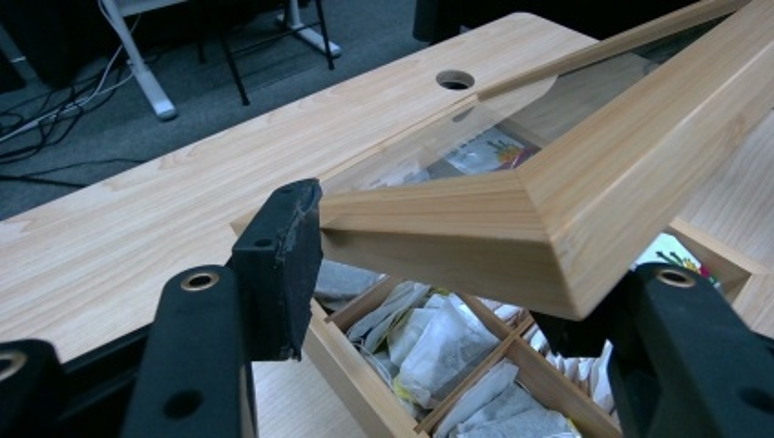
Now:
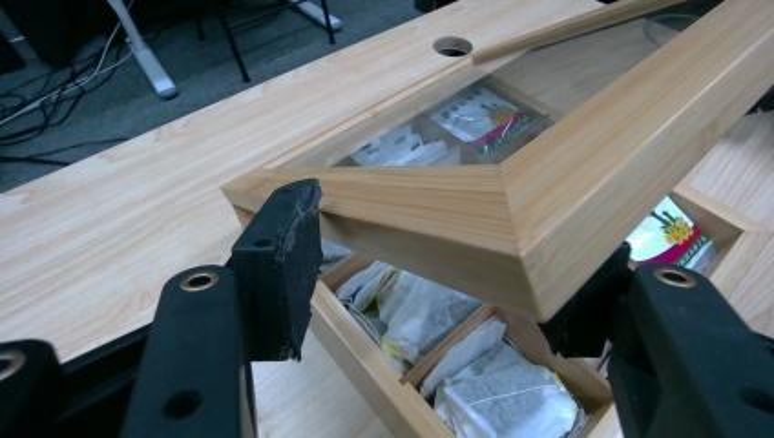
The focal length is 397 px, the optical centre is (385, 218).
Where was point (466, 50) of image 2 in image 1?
[468, 83]
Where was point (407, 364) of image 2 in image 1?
[419, 407]
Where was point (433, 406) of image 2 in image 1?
out of view
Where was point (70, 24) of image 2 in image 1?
[72, 46]
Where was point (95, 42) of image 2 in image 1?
[97, 64]
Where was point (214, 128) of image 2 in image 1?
[219, 157]
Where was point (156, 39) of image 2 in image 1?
[157, 61]
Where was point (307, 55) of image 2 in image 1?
[306, 80]
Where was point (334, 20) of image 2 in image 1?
[334, 47]
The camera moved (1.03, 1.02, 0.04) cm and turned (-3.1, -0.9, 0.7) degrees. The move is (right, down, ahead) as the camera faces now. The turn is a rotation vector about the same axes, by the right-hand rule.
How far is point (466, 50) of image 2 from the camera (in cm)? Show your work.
Match in image 1: (468, 83)
Lens distortion: small
With the camera's turn undone = (468, 83) rotated by (3.1, 0.9, -0.7) degrees = (474, 57)
Parallax in x = 474 − 466 = 8 px, too small to triangulate
Estimated depth ≈ 49.2 cm
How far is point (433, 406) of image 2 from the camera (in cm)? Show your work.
Match in image 1: out of view, so can't triangulate
Estimated depth ≈ 20.1 cm
